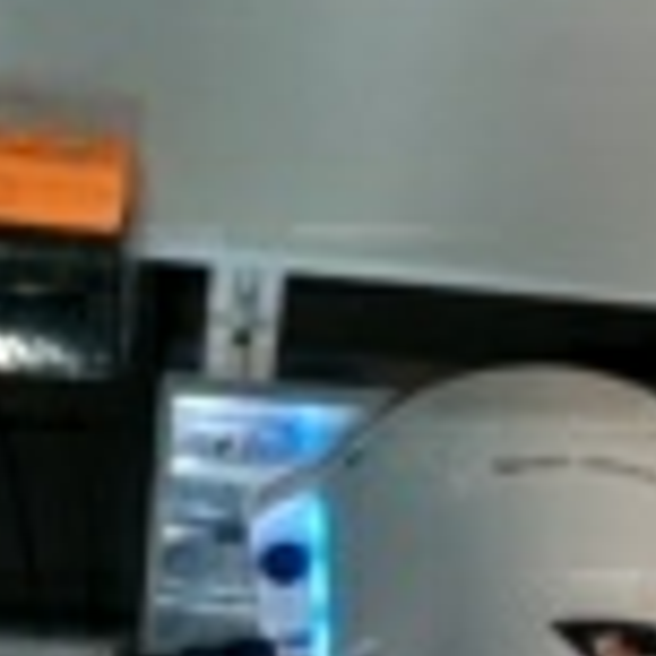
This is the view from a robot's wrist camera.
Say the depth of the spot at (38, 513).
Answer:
26.0 inches
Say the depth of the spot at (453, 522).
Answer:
15.0 inches
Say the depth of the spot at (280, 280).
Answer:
16.9 inches
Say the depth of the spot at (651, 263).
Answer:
11.4 inches
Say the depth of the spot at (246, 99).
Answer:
10.5 inches
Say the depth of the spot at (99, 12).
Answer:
10.1 inches
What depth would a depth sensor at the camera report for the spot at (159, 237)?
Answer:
11.2 inches
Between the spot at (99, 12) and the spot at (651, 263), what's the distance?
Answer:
5.1 inches
